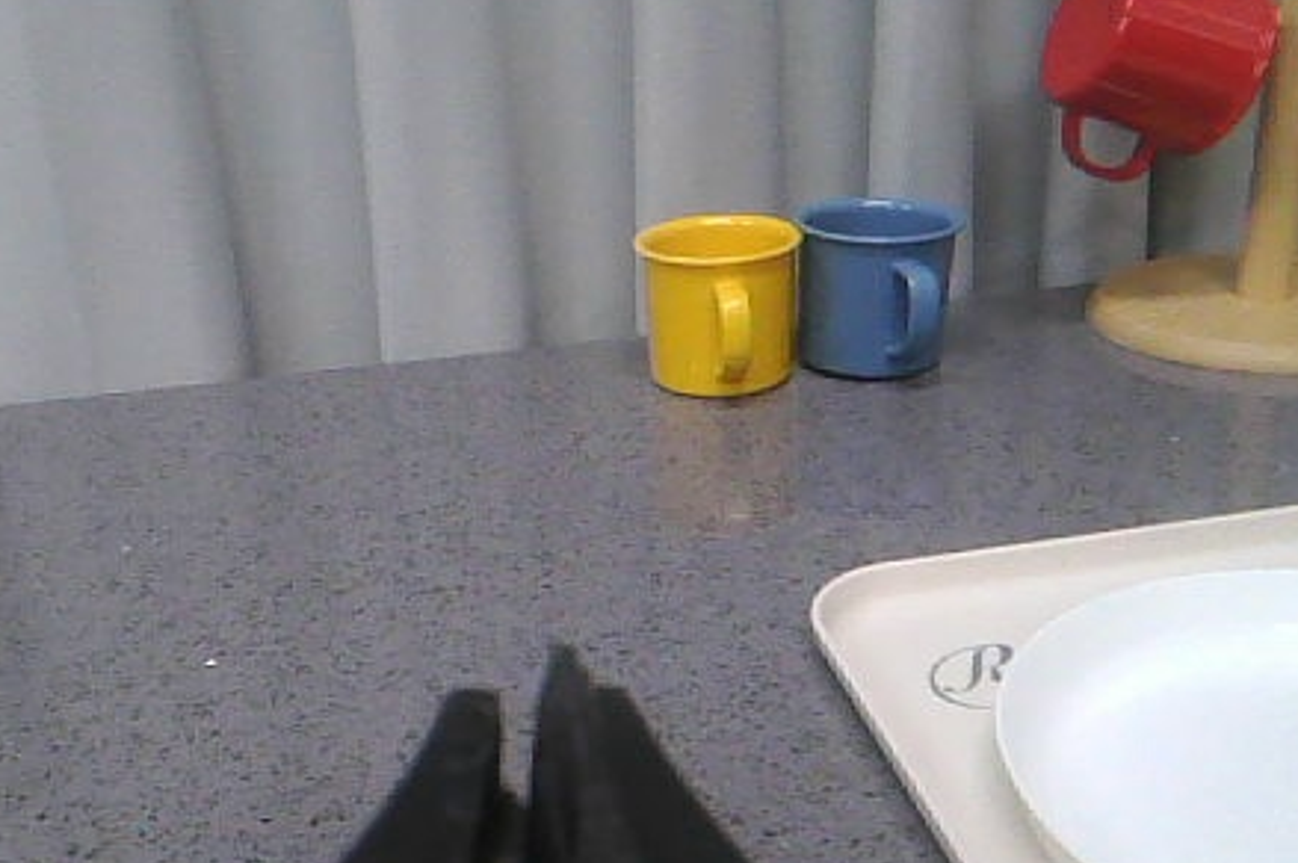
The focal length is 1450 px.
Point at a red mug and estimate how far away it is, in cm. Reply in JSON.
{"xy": [1163, 51], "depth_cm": 61.4}
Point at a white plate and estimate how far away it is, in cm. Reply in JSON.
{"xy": [1246, 749], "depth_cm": 39.6}
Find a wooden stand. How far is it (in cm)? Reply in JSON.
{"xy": [1266, 311], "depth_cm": 69.3}
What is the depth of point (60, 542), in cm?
57.7
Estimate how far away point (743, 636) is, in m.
0.475
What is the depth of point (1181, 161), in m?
0.774
